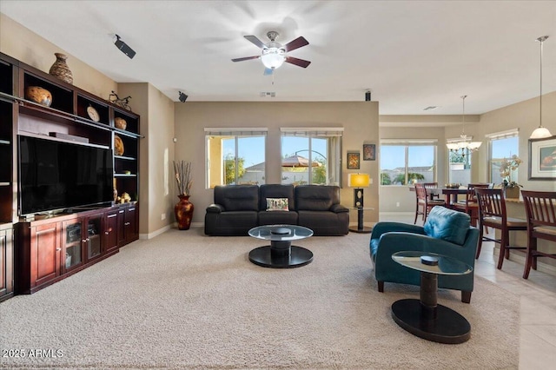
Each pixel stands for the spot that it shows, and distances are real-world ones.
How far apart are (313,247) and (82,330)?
316 cm

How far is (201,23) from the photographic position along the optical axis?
2898 millimetres

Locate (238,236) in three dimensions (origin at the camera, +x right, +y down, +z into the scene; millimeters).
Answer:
(-785, 1027, 5031)

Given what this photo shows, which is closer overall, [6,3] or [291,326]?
[291,326]

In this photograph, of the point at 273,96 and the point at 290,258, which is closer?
the point at 290,258

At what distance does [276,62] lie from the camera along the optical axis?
3045 millimetres

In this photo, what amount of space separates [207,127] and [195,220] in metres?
2.24

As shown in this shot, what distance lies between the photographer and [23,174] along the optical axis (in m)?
2.62

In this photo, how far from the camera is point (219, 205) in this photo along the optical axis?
18.2 feet

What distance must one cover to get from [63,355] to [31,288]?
1408 millimetres

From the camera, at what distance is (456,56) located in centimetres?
366

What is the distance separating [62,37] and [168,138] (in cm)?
263

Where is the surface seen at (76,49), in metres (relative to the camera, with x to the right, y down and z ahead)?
(-2.80, -1.88, 3.51)

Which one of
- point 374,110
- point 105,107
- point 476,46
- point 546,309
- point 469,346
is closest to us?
point 469,346

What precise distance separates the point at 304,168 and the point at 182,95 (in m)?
3.16

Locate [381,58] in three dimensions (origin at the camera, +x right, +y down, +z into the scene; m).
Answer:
(1.54, -1.88, 3.77)

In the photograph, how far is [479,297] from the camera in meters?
2.54

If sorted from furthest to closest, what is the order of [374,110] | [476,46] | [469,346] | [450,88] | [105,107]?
[374,110] → [450,88] → [105,107] → [476,46] → [469,346]

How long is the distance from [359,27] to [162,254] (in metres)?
4.13

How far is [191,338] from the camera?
1.89m

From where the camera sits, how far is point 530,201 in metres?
2.94

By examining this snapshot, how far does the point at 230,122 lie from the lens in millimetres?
6059

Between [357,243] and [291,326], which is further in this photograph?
[357,243]
